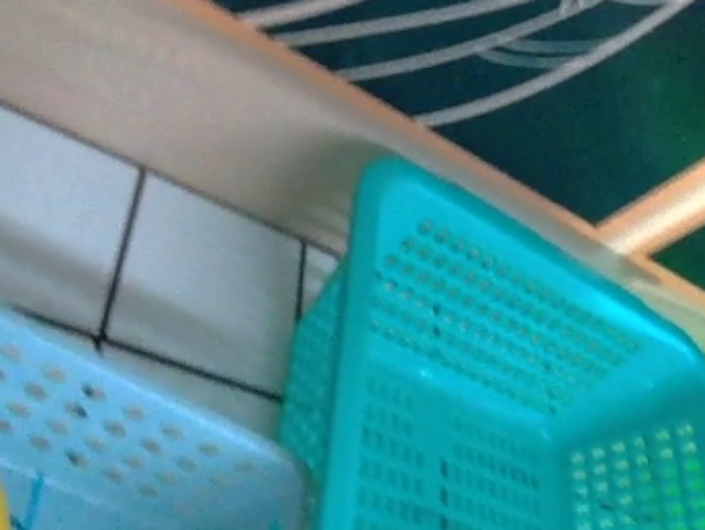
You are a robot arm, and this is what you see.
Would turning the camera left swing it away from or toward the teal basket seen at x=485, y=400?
away from
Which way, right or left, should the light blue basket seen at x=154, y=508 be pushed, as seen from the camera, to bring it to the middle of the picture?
right
